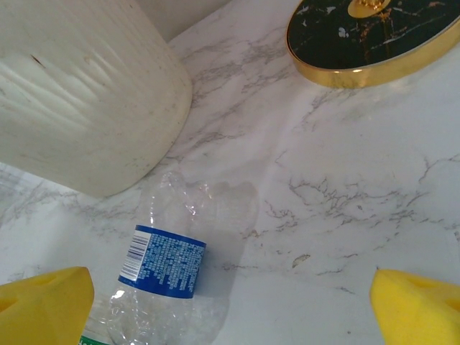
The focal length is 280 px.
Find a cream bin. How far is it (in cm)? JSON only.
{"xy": [79, 93], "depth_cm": 23.2}
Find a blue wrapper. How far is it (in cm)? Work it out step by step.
Position in the image: (172, 277)
Edges: (127, 253), (198, 272)
Apparent size = √((198 - 127)² + (272 - 253)²) = 73 px
True size ≈ 5.3 cm
Distance = focal length × true size / apparent size = 280 × 5.3 / 73 = 20.3 cm
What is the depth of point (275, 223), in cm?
21.8
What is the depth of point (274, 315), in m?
0.188
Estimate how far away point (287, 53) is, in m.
0.300
